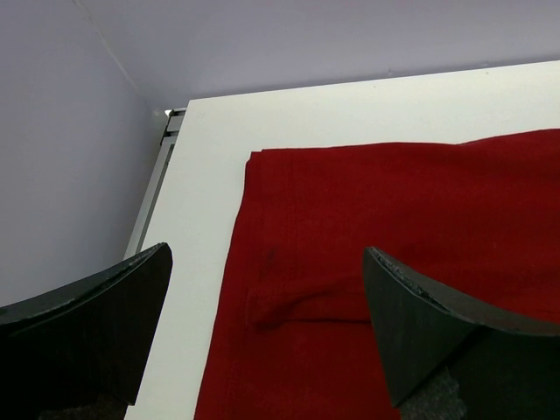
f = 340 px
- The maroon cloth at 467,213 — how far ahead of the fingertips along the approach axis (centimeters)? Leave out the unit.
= 6.4
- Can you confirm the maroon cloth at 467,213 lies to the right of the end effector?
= Yep.
